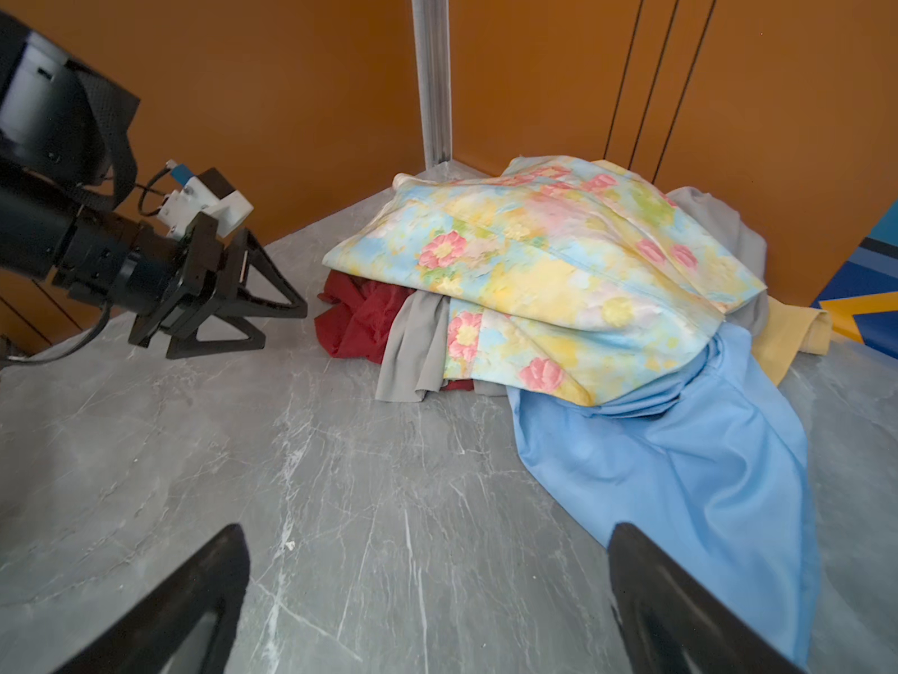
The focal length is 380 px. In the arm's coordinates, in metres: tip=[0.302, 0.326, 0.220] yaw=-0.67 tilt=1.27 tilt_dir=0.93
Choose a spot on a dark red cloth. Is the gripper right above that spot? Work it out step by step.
Dark red cloth: at (356, 324)
Where the gripper would land: (452, 662)
Offset right in the picture ≈ -0.086 m
Offset up in the picture ≈ 0.258 m
Picture right, in the arm's axes = (cos(yaw), sin(yaw)) = (cos(-0.67), sin(-0.67)) = (0.784, -0.621)
Picture up, in the arm's axes = (-sin(yaw), cos(yaw)) = (0.621, 0.784)
Move = offset right × picture right + offset up × picture up = -0.086 × (0.784, -0.621) + 0.258 × (0.621, 0.784) = (0.093, 0.256) m
New position = tip + move = (0.302, 0.326) + (0.093, 0.256) = (0.395, 0.582) m
Length of the move = √(0.093² + 0.256²) = 0.272 m
Lined up (within 0.02 m)? 0.272 ≥ 0.02, so no
